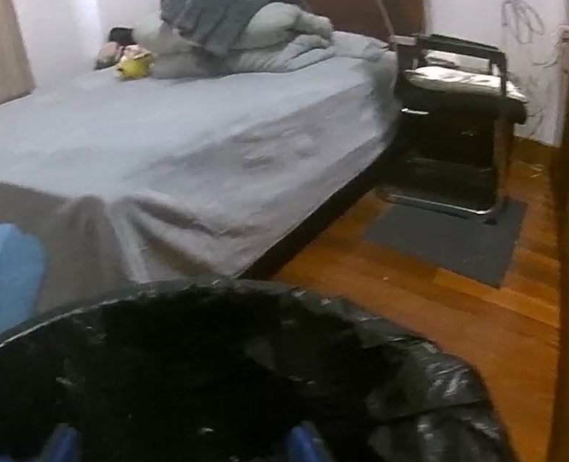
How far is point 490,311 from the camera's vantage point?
1117 millimetres

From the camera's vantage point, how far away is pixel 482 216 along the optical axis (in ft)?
5.119

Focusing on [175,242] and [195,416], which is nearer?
[195,416]

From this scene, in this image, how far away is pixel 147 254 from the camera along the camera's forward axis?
2.487 ft

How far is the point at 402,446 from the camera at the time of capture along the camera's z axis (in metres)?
0.200

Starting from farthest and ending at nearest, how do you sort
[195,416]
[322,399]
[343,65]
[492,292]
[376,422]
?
1. [343,65]
2. [492,292]
3. [195,416]
4. [322,399]
5. [376,422]

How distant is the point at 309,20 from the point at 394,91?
0.498m

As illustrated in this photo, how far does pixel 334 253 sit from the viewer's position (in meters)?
1.361

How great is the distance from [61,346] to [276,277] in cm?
97.7

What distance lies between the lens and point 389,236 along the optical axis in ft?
4.755

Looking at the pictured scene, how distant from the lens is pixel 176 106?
3.926 ft

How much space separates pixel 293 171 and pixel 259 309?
92.6 cm

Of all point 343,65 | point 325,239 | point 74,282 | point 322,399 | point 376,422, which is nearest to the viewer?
point 376,422

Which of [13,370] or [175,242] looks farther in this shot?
[175,242]

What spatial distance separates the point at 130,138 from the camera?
35.66 inches

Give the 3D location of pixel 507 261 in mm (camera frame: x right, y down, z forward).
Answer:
(735, 64, 1333)

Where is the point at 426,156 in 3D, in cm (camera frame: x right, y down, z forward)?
(69.2, -37.4, 207.7)

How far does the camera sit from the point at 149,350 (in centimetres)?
29.9

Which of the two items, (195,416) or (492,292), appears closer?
(195,416)

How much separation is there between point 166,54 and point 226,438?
183.9 centimetres

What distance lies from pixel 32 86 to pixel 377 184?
2230mm

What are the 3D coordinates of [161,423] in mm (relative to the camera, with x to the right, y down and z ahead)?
(-89, 142, 301)

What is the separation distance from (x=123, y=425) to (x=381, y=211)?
4.667ft
